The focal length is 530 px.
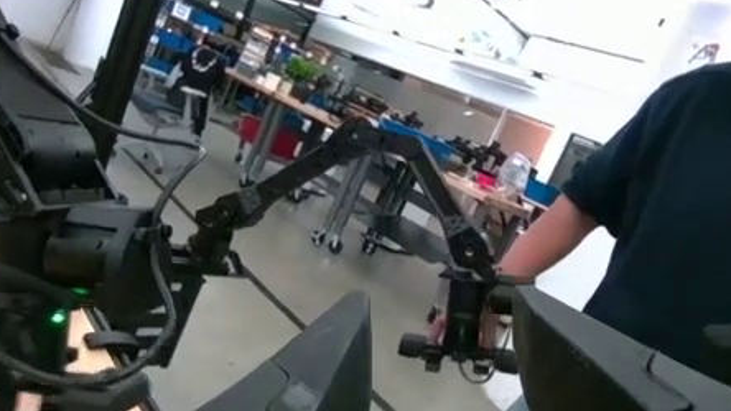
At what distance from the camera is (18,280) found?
1.166ft

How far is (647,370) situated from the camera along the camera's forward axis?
0.218 feet

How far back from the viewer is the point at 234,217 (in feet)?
2.96

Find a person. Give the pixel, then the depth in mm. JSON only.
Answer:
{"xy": [730, 207], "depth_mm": 532}

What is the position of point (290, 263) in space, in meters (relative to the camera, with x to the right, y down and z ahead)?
(-0.494, 0.389, 3.565)

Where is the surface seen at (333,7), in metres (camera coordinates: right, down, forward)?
(-0.329, -2.057, 5.570)

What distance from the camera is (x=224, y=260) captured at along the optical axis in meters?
0.94

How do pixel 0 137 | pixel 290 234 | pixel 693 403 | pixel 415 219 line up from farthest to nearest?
pixel 415 219 > pixel 290 234 > pixel 0 137 > pixel 693 403

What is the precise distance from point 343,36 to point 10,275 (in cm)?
556.5

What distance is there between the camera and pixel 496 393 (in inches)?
111.28

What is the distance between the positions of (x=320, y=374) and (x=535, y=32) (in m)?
5.71

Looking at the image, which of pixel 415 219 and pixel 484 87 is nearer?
pixel 415 219

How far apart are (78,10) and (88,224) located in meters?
5.69

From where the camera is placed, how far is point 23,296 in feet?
1.18

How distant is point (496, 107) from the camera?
531.5 cm

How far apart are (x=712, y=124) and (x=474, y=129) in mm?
4892

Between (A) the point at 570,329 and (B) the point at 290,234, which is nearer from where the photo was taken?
(A) the point at 570,329

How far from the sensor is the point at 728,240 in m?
0.53
